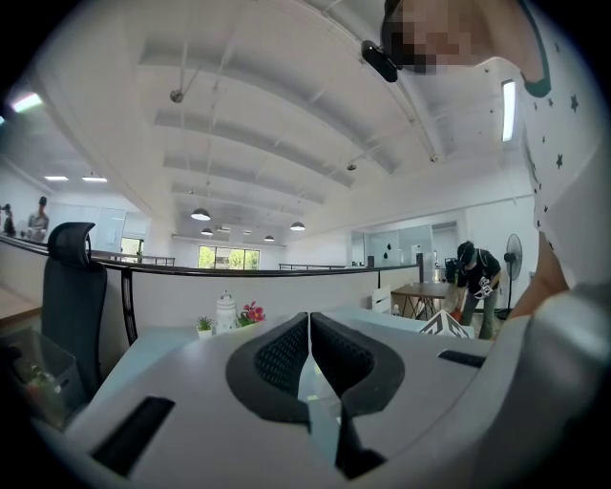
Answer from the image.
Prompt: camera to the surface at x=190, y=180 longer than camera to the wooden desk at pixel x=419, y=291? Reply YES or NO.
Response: YES

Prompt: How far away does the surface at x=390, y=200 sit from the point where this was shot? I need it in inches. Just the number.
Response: 145.3

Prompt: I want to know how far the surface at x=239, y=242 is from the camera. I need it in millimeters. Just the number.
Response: 5338

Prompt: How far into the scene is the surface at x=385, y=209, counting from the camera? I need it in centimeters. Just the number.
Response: 383.2

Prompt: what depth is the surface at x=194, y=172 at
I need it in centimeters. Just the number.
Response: 315.7

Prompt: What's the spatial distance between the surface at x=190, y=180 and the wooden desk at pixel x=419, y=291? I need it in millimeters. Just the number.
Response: 5873

